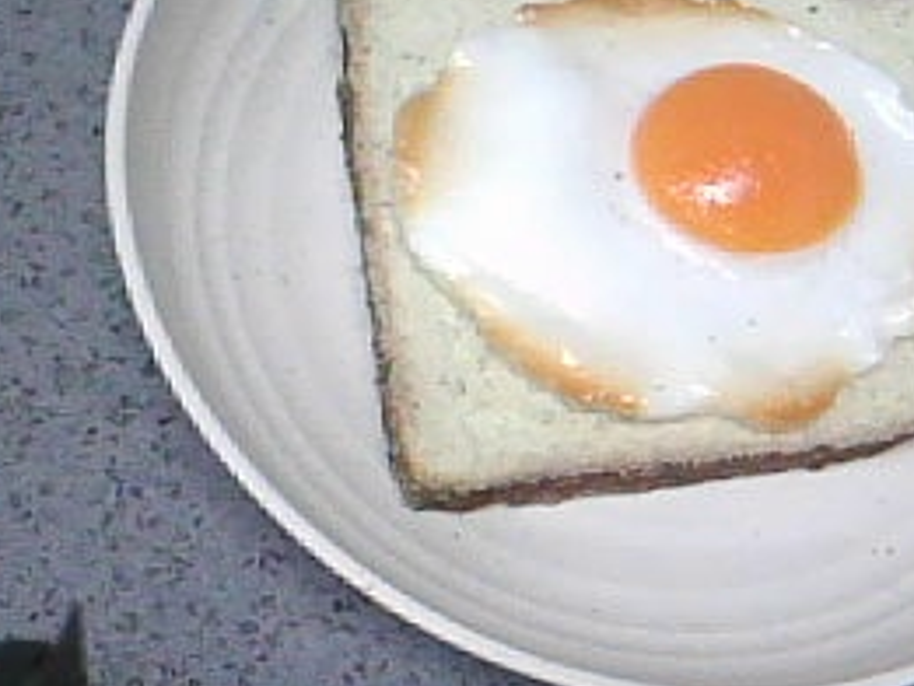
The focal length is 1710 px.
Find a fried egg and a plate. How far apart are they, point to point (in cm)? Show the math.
Fried egg: pixel (684, 208), depth ≈ 30.3 cm
Plate: pixel (849, 579), depth ≈ 29.8 cm
Offset across the image ≈ 7.1 cm
Depth offset = 30.3 − 29.8 = 0.5 cm
Total distance = √(offset across the image² + depth offset²) = √(7.1² + 0.5²) = 7.1 cm
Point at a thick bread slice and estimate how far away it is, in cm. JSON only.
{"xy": [474, 435], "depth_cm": 28.4}
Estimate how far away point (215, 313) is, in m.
0.29
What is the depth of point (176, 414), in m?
0.29
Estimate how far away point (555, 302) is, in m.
0.29
